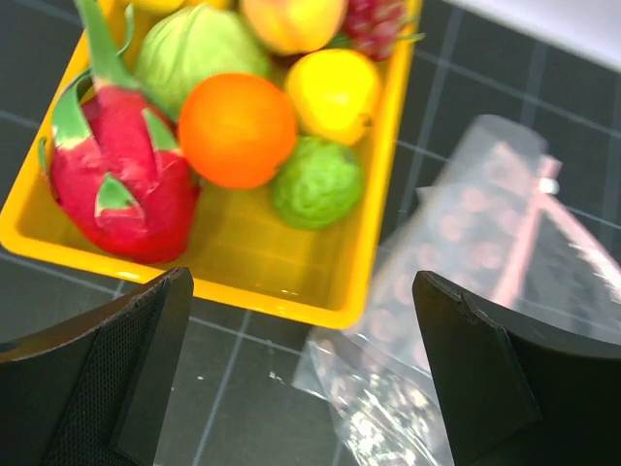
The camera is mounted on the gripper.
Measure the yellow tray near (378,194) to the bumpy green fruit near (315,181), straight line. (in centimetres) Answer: Somewhere around 5.1 centimetres.
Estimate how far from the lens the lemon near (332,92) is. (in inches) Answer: I'd estimate 11.4 inches.
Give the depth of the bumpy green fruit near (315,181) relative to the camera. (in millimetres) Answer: Roughly 270 millimetres.
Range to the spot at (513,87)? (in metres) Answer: 0.406 metres from the camera.
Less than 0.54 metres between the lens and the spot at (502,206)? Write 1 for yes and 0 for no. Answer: 1
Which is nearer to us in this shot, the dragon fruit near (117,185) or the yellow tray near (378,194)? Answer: The closer one is the dragon fruit.
